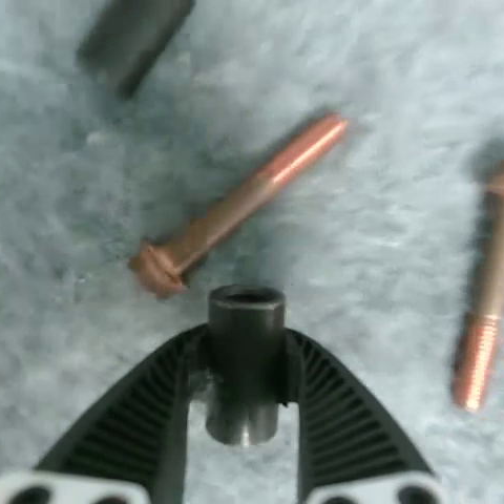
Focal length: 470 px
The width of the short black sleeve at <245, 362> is 0.8in.
